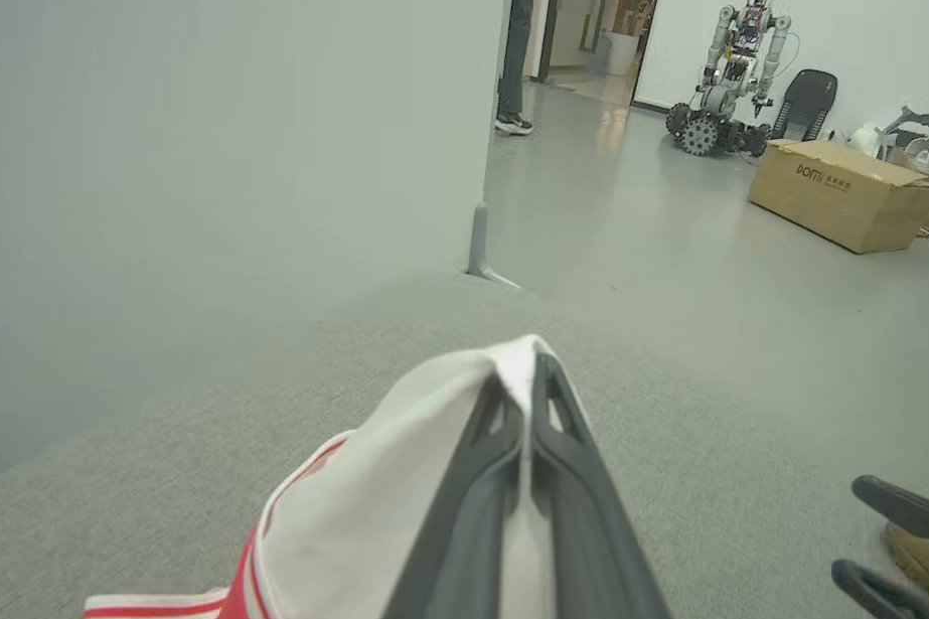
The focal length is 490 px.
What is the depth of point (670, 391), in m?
0.452
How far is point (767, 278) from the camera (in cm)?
175.6
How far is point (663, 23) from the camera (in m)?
3.410
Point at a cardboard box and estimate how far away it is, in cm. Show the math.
Position in the image: (836, 189)
Edge pixels: (765, 155), (918, 228)
Apparent size = sqrt((918 - 765)**2 + (228 - 155)**2) = 170 px
True size ~ 73.9 cm
Distance from the camera = focal length * true size / apparent size = 490 * 73.9 / 170 = 213.0 cm
